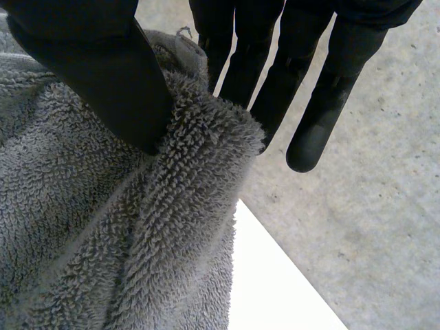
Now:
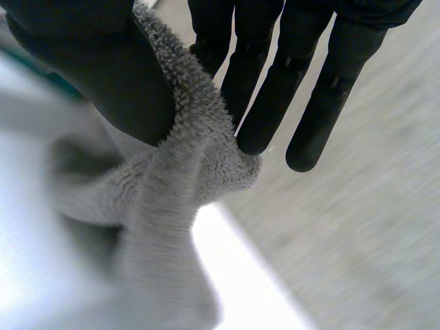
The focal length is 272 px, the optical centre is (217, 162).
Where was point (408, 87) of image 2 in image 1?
[384, 63]
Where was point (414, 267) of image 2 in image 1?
[377, 213]
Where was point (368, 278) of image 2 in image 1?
[342, 223]
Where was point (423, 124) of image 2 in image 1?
[394, 97]
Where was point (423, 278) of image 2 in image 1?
[383, 221]
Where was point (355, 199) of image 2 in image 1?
[334, 161]
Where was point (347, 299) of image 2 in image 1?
[325, 239]
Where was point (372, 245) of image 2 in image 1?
[347, 197]
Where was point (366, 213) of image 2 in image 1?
[342, 172]
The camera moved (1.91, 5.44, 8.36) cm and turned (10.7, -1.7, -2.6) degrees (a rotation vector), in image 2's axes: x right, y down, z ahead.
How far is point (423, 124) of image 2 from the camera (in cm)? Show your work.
In image 1: (394, 97)
Lens distortion: small
With the camera's turn undone = (394, 97) rotated by (-10.7, 1.7, 2.6) degrees = (403, 156)
Disparity in y = 156 - 124 = 32 px
Pixels from centre = 156 - 162 = -6 px
Depth = (focal length * move down - pixels from centre * move ahead) / disparity = (272 * 5.44 - (-6) * 8.36) / 32 = (1479.68 - (-50.16)) / 32 = 1529.84 / 32 = 47.8 cm
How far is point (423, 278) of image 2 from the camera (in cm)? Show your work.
In image 1: (383, 221)
Lens distortion: small
With the camera's turn undone = (383, 221) rotated by (-10.7, 1.7, 2.6) degrees = (401, 287)
Disparity in x = 401 - 423 = -22 px
Pixels from centre = 401 - 217 = 184 px
Depth = (focal length * move right - pixels from centre * move ahead) / disparity = (272 * 1.91 - 184 * 8.36) / (-22) = (519.52 - 1538.24) / (-22) = -1018.72 / (-22) = 46.3 cm
